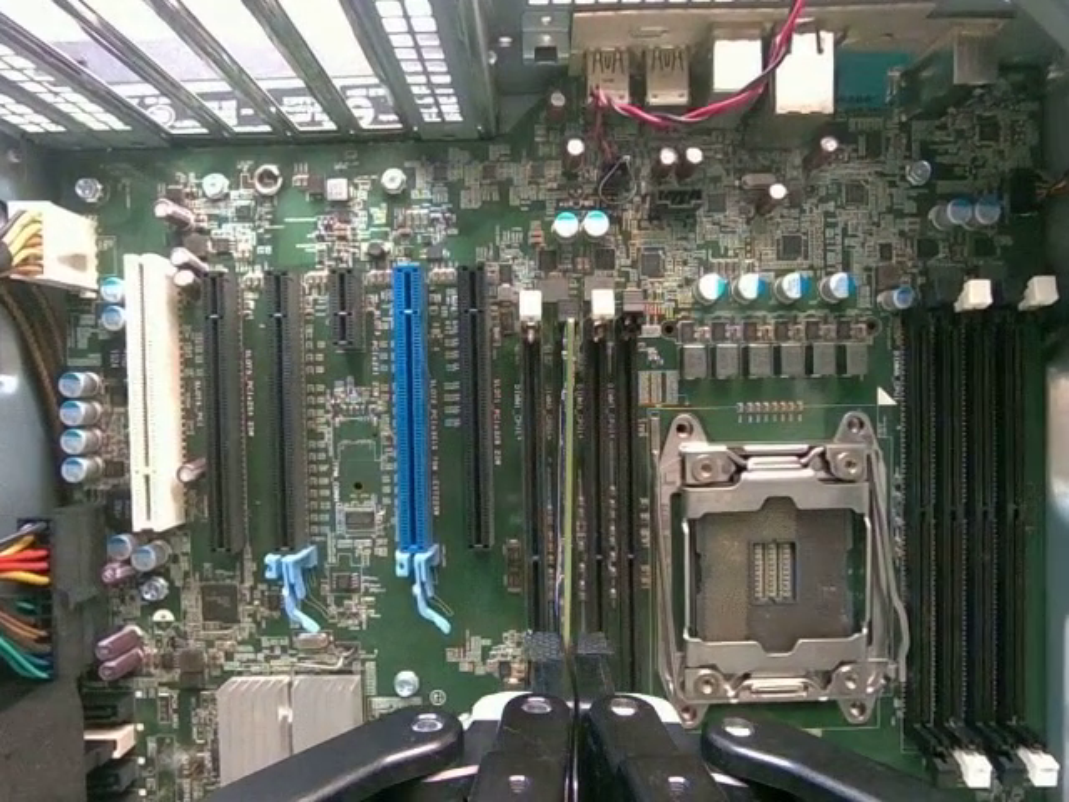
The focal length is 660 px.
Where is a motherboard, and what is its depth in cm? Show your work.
Location: (470, 413)
Opposite edges: (83, 461), (1041, 420)
Size in the image = √((1041 − 83)² + (461 − 420)²) = 959 px
True size ≈ 31.9 cm
Depth = focal length × true size ÷ size in the image = 660 × 31.9 ÷ 959 = 22.0 cm
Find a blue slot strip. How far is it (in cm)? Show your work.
Location: (418, 555)
Opposite edges: (399, 264), (424, 618)
Size in the image = √((424 − 399)² + (618 − 264)²) = 355 px
True size ≈ 11.1 cm
Depth = focal length × true size ÷ size in the image = 660 × 11.1 ÷ 355 = 20.6 cm
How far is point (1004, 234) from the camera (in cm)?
21.7
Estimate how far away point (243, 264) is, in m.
0.218
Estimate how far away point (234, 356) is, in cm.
21.5
